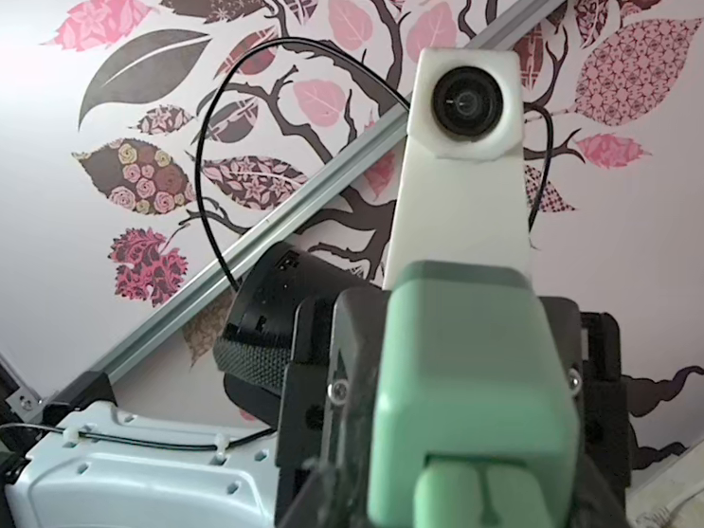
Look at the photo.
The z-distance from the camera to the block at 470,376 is 3.1 inches.
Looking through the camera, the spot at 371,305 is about 6.8 inches away.
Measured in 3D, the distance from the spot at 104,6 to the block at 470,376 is 28.2 inches.
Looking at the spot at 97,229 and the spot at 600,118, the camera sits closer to the spot at 600,118.
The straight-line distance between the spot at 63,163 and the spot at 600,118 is 22.9 inches.
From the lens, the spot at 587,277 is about 27.5 inches away.
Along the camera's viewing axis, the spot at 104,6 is 26.9 inches out.
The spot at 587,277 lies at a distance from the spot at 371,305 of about 23.1 inches.
